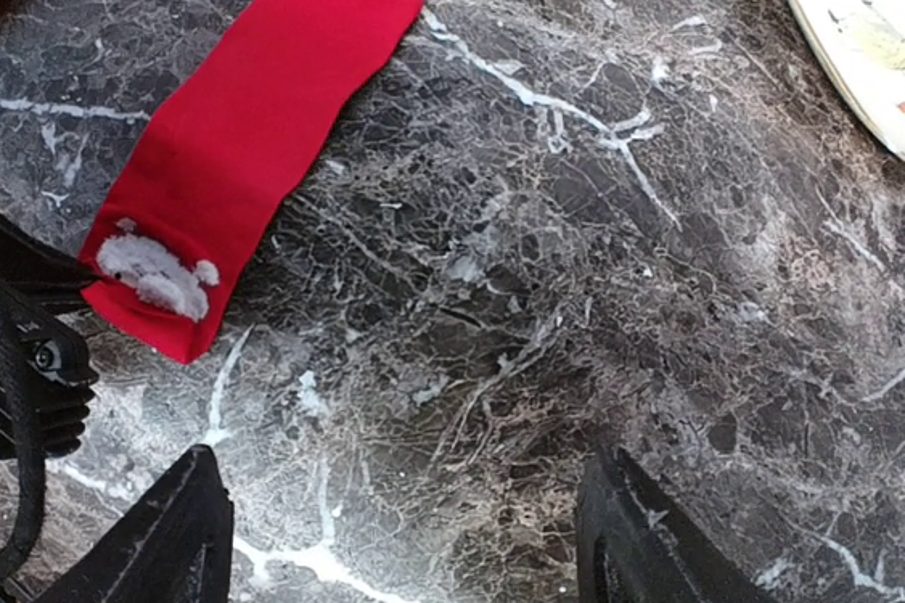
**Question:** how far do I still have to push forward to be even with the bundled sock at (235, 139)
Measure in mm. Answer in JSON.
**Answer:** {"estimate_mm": 169}

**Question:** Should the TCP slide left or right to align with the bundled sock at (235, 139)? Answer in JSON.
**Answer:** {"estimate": "left"}

